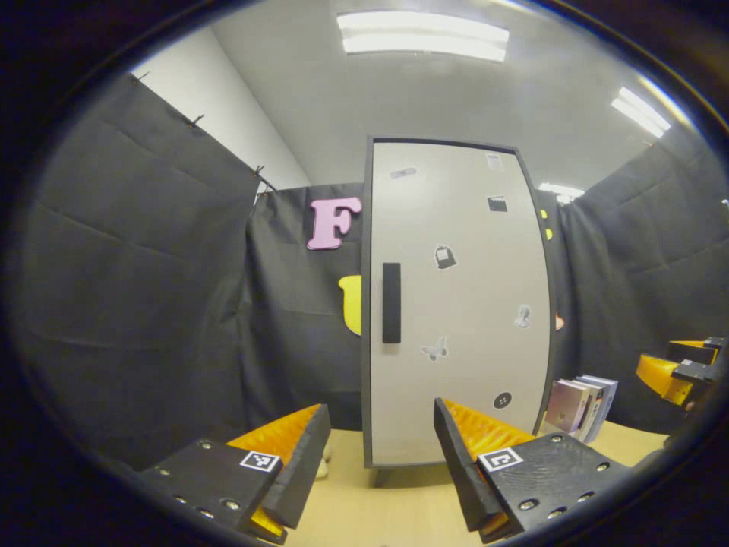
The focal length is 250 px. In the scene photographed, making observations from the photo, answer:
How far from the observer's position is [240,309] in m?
1.015

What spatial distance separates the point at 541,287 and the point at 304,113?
2.531m

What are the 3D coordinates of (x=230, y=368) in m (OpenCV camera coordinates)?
(-0.597, 0.471, 0.877)

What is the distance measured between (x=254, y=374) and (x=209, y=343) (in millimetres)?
271

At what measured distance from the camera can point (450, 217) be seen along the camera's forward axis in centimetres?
44.4

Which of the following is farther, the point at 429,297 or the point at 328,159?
the point at 328,159

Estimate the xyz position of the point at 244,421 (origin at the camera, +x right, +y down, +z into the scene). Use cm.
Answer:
(-56.6, 76.4, 81.7)

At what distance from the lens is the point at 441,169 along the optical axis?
18.87 inches

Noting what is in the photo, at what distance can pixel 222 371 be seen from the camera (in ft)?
2.729

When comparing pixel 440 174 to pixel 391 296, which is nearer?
pixel 391 296

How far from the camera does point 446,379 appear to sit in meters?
0.376

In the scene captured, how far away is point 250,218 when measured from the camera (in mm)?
1217

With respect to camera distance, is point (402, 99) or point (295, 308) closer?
point (295, 308)

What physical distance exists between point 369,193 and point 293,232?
86.2 cm

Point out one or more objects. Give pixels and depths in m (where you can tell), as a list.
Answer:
- cabinet door (456, 305): 0.404 m
- wooden table (392, 510)

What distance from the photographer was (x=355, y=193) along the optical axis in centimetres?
131.3

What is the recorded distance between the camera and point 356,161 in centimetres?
269.2

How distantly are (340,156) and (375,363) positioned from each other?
9.359 ft
